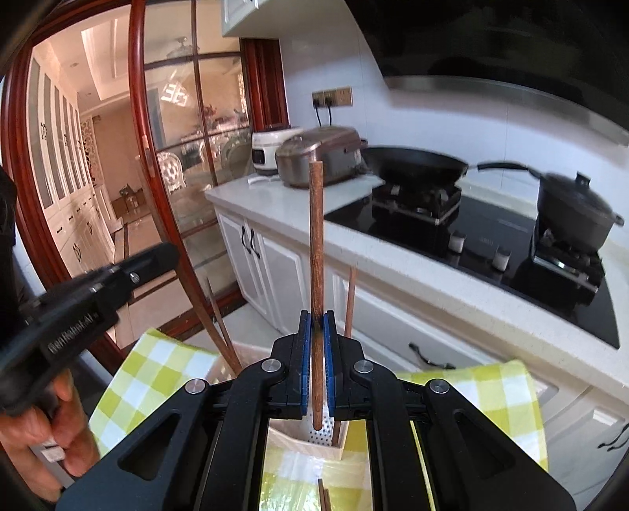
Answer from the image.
Question: How far off is the spot at (325, 232) from whoever took this picture?
Answer: 0.573 m or so.

Question: In this picture, how far from the camera is the spot at (200, 285)?
Answer: I'd say 1.434 m.

Question: Range to the spot at (287, 324)?
Answer: 1.103 m, roughly.

Question: How far would I have to move to get from the spot at (442, 372) to the spot at (270, 260) in a straight line?
Answer: Straight line: 0.702 m.

Question: Which one's further back, the spot at (270, 260) or the spot at (442, 372)?
Answer: The spot at (270, 260) is the more distant one.

Question: Is the spot at (515, 306) nearer to the camera than the spot at (446, 242), or the other way round?
Answer: It's the spot at (515, 306).

